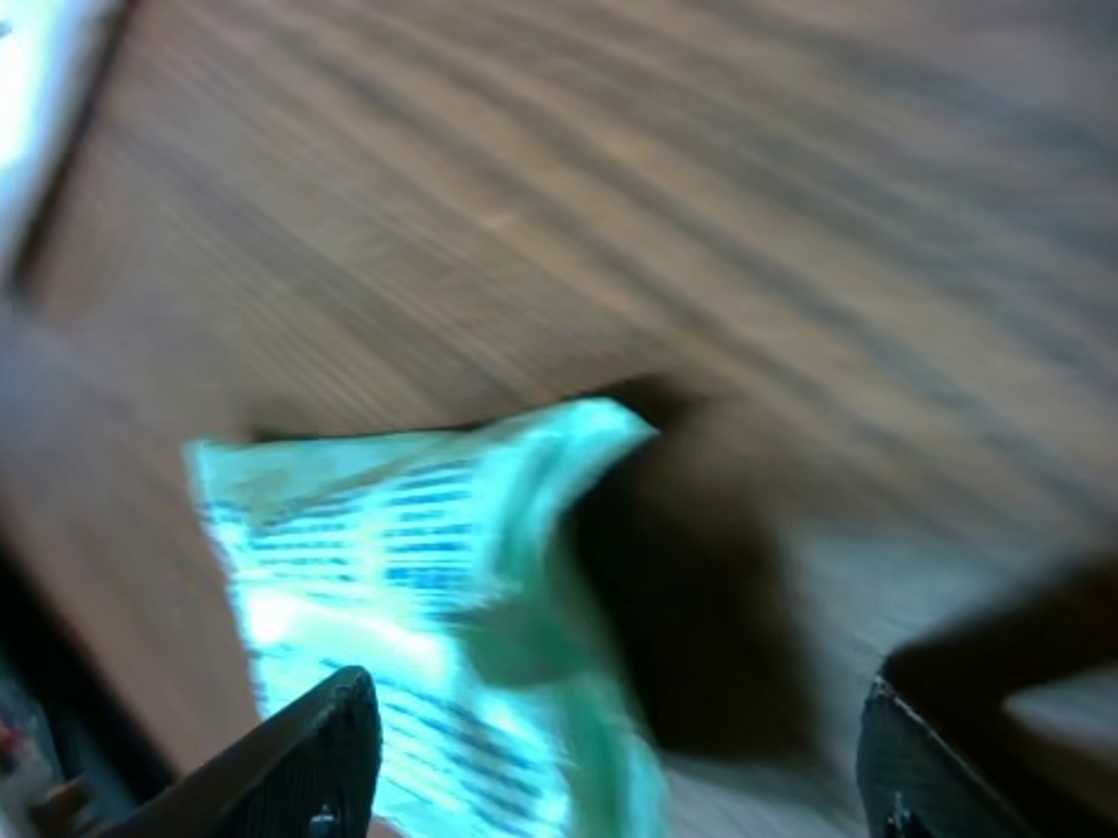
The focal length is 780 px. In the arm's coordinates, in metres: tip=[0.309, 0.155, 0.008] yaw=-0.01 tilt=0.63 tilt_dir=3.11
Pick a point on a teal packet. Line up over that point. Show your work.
Teal packet: at (389, 537)
Going straight down, the gripper lands at: (696, 633)
Error right in the image ≈ -0.037 m
Error up in the image ≈ 0.014 m
Image right, in the arm's axes = (cos(yaw), sin(yaw)) = (cos(-0.01), sin(-0.01)) = (1.000, -0.010)
Image up, in the arm's axes = (-sin(yaw), cos(yaw)) = (0.010, 1.000)
Move = error right × image right + error up × image up = -0.037 × (1.000, -0.010) + 0.014 × (0.010, 1.000) = (-0.037, 0.014) m
Target = tip + move = (0.309, 0.155) + (-0.037, 0.014) = (0.272, 0.169) m
Distance to move = √((-0.037)² + 0.014²) = 0.040 m
Already lined up (within 0.02 m)? 0.040 ≥ 0.02, so no
